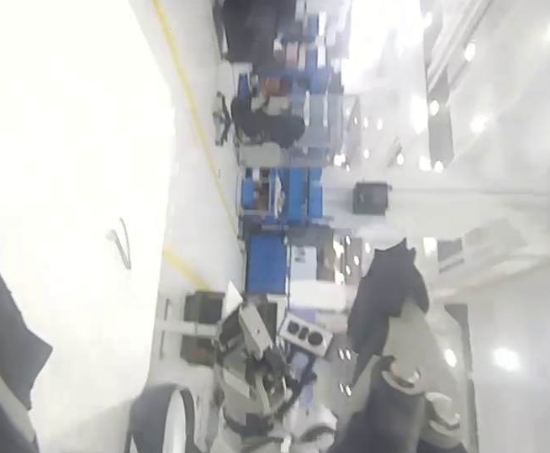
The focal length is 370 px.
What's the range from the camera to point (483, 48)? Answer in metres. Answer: 6.85 metres.
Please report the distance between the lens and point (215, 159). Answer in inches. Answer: 174 inches.
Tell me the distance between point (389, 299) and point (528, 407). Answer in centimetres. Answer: 655 centimetres.
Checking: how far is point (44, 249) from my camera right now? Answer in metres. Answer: 0.34 metres.
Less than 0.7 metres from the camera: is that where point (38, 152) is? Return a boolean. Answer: True
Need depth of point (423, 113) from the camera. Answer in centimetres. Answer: 708 centimetres.
